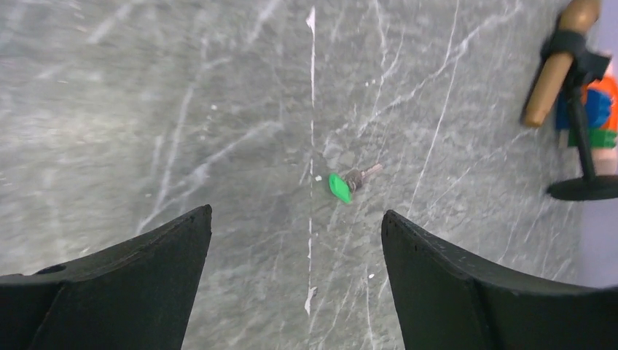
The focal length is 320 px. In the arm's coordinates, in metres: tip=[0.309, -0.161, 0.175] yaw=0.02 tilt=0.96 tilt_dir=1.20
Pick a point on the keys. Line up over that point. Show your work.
Keys: pixel (340, 188)
Spot straight below the gripper: (219, 190)
Error right in the image ~ 0.123 m
Error up in the image ~ 0.001 m
Image right, in the arm's axes = (cos(yaw), sin(yaw)) = (cos(0.02), sin(0.02)) = (1.000, 0.020)
Image up, in the arm's axes = (-sin(yaw), cos(yaw)) = (-0.020, 1.000)
Move = error right * image right + error up * image up = 0.123 * (1.000, 0.020) + 0.001 * (-0.020, 1.000) = (0.123, 0.003) m
Target = tip + move = (0.309, -0.161) + (0.123, 0.003) = (0.432, -0.158) m
Distance to move = sqrt(0.123**2 + 0.003**2) = 0.123 m
Lined up before the move (within 0.02 m)? 0.123 >= 0.02, so no
